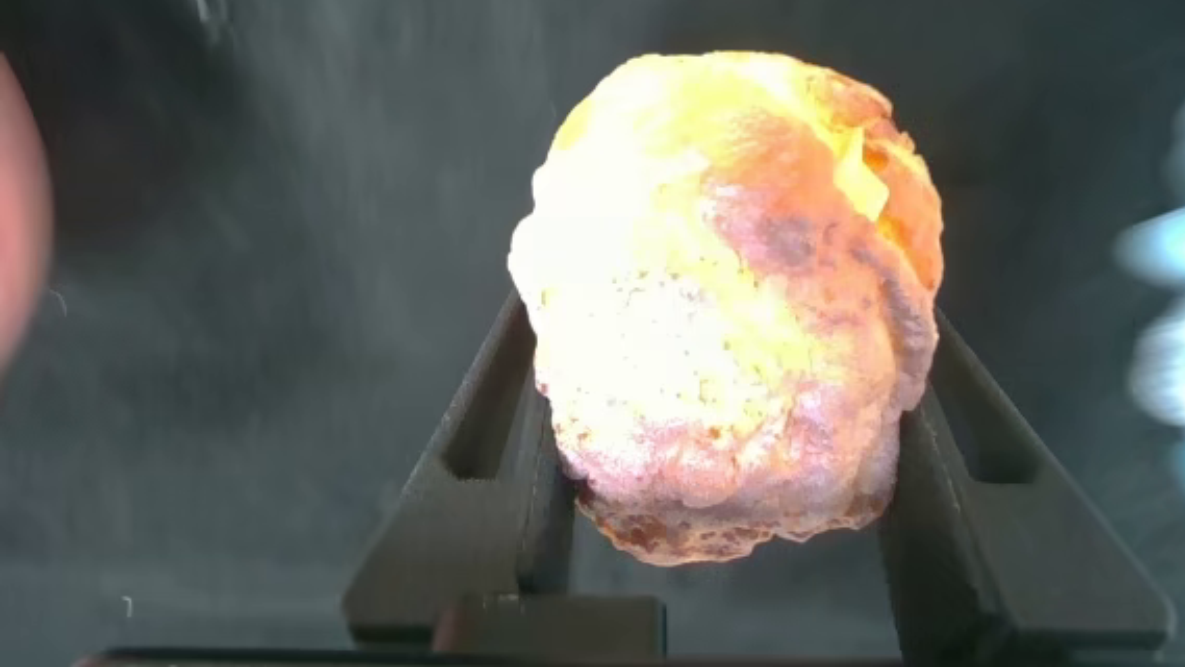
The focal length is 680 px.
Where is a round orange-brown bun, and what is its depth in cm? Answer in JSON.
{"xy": [723, 303], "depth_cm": 7.6}
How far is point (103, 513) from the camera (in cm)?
20.8
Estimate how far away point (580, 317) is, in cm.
8.1
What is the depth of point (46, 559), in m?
0.219
